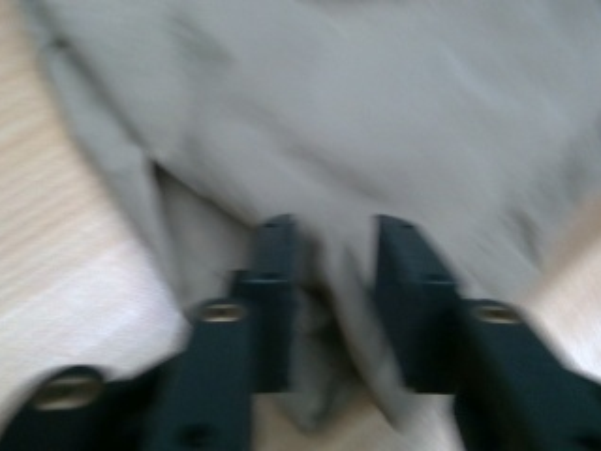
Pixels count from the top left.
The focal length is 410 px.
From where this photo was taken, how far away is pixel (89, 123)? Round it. 16 cm.
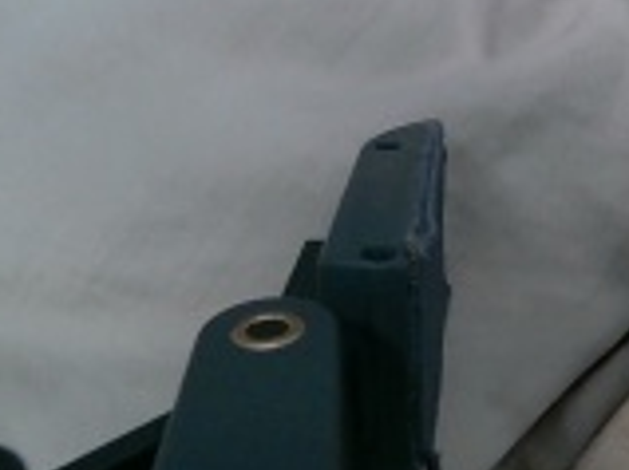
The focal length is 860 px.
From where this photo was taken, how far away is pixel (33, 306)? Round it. 10 cm.
